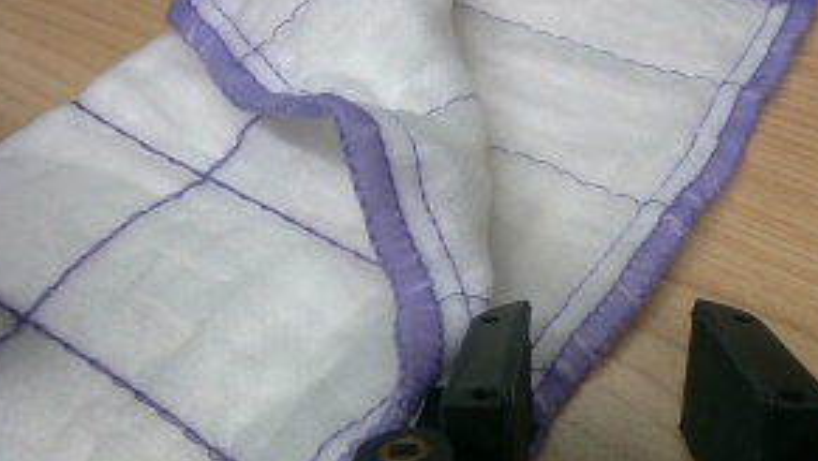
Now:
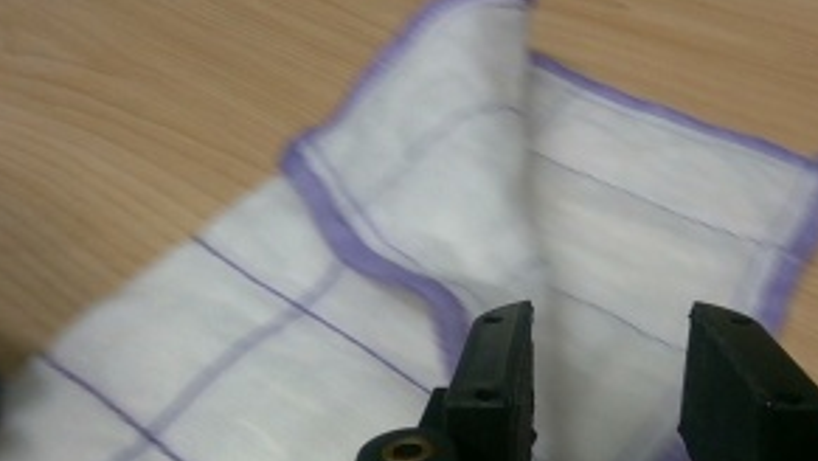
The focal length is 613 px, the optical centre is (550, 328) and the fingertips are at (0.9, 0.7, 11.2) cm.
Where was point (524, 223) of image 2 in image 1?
[452, 58]
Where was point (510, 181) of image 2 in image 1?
[433, 12]
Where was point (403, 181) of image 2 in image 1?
[308, 15]
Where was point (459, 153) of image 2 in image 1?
out of view
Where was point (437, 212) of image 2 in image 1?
[347, 46]
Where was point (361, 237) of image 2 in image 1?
[261, 79]
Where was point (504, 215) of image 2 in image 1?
[428, 48]
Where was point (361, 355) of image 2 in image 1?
[276, 221]
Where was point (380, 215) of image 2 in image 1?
[283, 54]
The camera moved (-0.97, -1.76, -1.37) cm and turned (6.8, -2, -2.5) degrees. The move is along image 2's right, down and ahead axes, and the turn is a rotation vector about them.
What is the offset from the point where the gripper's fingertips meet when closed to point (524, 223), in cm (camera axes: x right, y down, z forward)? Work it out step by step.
Same point in image 1: (452, 58)
Lens distortion: small
Corrected for the turn = (452, 58) rotated by (-6.8, 2, 2.5) degrees = (487, 139)
Shift in y = 139 - 223 = -84 px
Pixels from centre = 139 - 328 = -189 px
Depth = (focal length * move down - pixels from centre * move ahead) / shift = (613 * (-1.76) - (-189) * (-1.37)) / (-84) = (-1078.88 - 258.93) / (-84) = -1337.81 / (-84) = 15.9 cm
Right of the camera = (x - centre x) * depth / focal length = (524 - 550) * 15.9 / 613 = -0.7 cm
Down from the camera = (y - centre y) * depth / focal length = (223 - 328) * 15.9 / 613 = -2.7 cm
From the fingertips = (right, down, depth) - fingertips = (-0.7, -2.7, 15.9) - (0.9, 0.7, 11.2) = (-1.6, -3.4, 4.7) cm
If I closed now, would that point be between the fingertips? no
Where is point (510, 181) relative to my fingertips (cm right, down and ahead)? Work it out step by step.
Same point in image 1: (433, 12)
Lens distortion: small
Corrected for the turn = (433, 12) rotated by (-6.8, 2, 2.5) degrees = (472, 97)
Shift in y = 97 - 181 = -84 px
Pixels from centre = 97 - 328 = -231 px
Depth = (focal length * move down - pixels from centre * move ahead) / shift = (613 * (-1.76) - (-231) * (-1.37)) / (-84) = (-1078.88 - 316.47) / (-84) = -1395.35 / (-84) = 16.6 cm
Right of the camera = (x - centre x) * depth / focal length = (510 - 550) * 16.6 / 613 = -1.1 cm
Down from the camera = (y - centre y) * depth / focal length = (181 - 328) * 16.6 / 613 = -4.0 cm
From the fingertips = (right, down, depth) - fingertips = (-1.1, -4.0, 16.6) - (0.9, 0.7, 11.2) = (-2.0, -4.7, 5.4) cm
If I closed now, would that point be between the fingertips? no
